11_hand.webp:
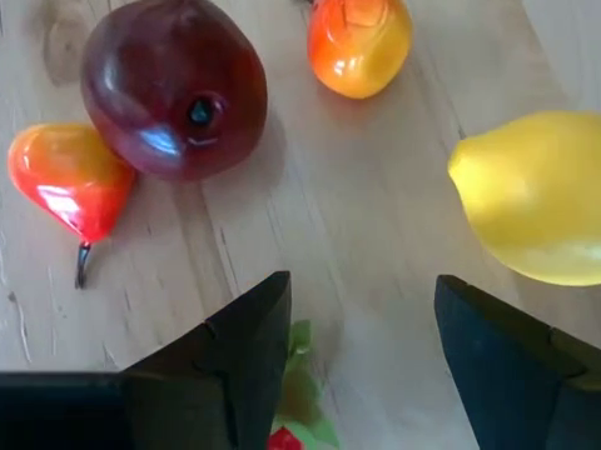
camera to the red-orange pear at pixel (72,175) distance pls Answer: 0.115 m
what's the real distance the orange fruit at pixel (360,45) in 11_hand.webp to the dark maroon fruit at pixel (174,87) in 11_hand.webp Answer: 0.051 m
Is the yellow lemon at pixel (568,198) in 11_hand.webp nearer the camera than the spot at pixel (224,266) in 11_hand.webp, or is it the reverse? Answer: the yellow lemon at pixel (568,198) in 11_hand.webp
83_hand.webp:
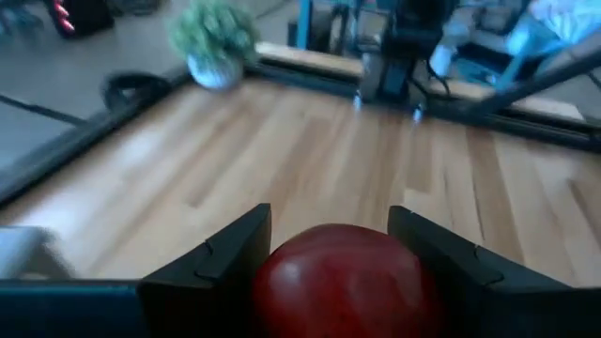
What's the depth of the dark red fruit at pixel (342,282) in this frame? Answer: 0.070 m
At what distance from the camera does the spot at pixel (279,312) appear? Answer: 0.071 m
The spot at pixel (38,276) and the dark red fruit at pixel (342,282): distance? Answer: 0.172 m
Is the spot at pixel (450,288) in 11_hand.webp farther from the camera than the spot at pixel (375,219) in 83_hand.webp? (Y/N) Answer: N
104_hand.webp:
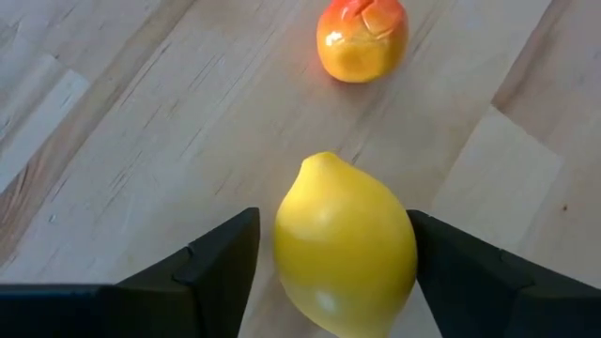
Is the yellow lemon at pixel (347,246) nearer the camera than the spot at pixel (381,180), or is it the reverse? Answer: the yellow lemon at pixel (347,246)
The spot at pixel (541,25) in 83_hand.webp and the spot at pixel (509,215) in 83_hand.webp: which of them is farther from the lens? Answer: the spot at pixel (541,25) in 83_hand.webp
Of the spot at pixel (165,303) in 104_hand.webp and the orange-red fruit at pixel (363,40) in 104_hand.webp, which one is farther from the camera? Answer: the orange-red fruit at pixel (363,40) in 104_hand.webp
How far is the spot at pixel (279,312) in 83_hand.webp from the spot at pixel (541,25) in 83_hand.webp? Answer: 1.888 m
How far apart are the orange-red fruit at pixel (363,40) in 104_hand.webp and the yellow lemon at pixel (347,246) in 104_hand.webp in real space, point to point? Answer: 0.066 m
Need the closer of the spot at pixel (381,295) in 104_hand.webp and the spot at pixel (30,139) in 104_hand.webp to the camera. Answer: the spot at pixel (381,295) in 104_hand.webp
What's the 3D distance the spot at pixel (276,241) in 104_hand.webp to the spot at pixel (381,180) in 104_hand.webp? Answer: 0.052 m
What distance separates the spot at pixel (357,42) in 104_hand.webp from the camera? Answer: 0.100 m
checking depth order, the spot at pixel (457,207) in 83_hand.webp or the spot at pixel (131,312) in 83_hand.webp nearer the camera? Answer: the spot at pixel (131,312) in 83_hand.webp
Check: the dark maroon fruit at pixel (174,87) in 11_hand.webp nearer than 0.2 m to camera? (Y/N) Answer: Y
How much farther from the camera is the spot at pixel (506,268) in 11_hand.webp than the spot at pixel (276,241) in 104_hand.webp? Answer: 0.025 m
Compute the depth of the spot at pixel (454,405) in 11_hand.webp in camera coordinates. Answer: 0.117 m
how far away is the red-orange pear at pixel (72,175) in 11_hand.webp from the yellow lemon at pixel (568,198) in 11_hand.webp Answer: 0.127 m
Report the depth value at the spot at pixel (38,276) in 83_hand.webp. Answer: 0.156 m
